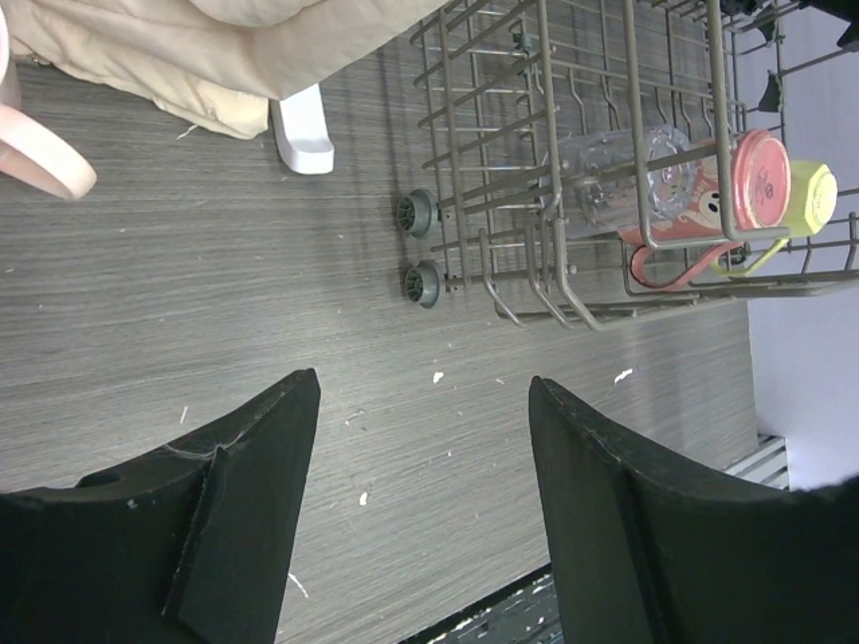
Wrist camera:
Suppose the robot wants the cream mug located at (36, 157) to leave its view as fast as possible. Should it rotate the camera left or right? -> right
If you stood in front of the camera, facing it, which way, right or left, would you turn your head to look straight at the pink mug located at (759, 161)? -> left
Would moving the cream mug located at (36, 157) rightward in the camera view bring it horizontally closer to the pink mug located at (759, 161)? -> yes
A robot ignoring depth compares the image sizes of the cream mug located at (36, 157) and the pink mug located at (759, 161). Would it overestimate or underestimate the true size of the cream mug located at (36, 157) relative to the pink mug located at (759, 161)? -> overestimate
